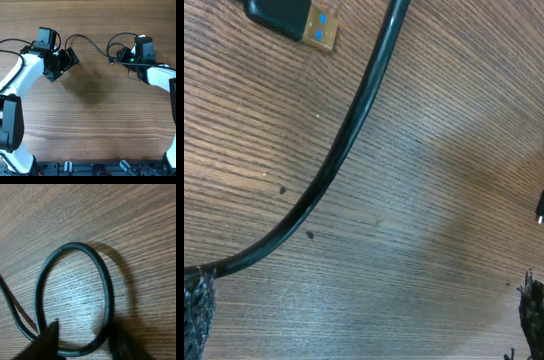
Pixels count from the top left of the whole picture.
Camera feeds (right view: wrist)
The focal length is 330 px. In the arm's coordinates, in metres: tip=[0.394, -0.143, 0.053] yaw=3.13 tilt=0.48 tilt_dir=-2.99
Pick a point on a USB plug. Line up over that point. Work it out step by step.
USB plug: pixel (292, 15)
Spot straight below the gripper: (306, 207)
Offset right in the picture ≈ -0.003 m
Offset up in the picture ≈ 0.078 m
Picture right, in the arm's axes = (cos(yaw), sin(yaw)) = (cos(3.13), sin(3.13)) = (-1.000, 0.012)
Picture up, in the arm's axes = (-sin(yaw), cos(yaw)) = (-0.012, -1.000)
Move = offset right × picture right + offset up × picture up = -0.003 × (-1.000, 0.012) + 0.078 × (-0.012, -1.000) = (0.002, -0.078) m
Goal = tip + move = (0.394, -0.143) + (0.002, -0.078) = (0.396, -0.221) m
Length of the move = √(0.002² + (-0.078)²) = 0.078 m
Already lined up (within 0.02 m)? 0.078 ≥ 0.02, so no
